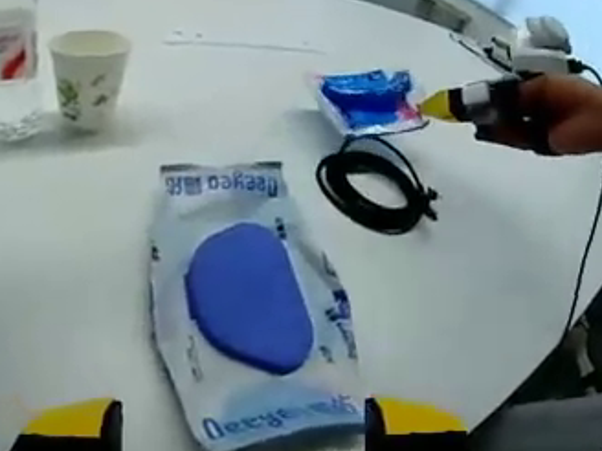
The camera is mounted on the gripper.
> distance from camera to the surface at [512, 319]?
322 mm.
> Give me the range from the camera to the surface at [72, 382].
167 mm.
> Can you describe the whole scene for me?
A white table holds a pale plastic packet with a flat blue object on it, a coil of black cable, a smaller blue packet and a paper cup beside a clear bottle. On the right, a hand holds a black device with a yellow tip near the smaller packet. Yellow and black gripper tips show along the bottom edge.
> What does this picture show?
It shows a tabletop with packets, a coiled black cable, a cup and a bottle, while a hand reaches in holding a yellow-tipped device.
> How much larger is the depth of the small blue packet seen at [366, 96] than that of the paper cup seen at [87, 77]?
136 mm.
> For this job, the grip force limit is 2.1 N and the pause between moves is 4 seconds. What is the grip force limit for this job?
The grip force limit is 2.1 N.
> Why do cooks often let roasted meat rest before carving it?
Resting helps the meat hold on to its juices when it is cut.
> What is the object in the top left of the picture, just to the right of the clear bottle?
It is a white paper cup with a green leaf pattern.
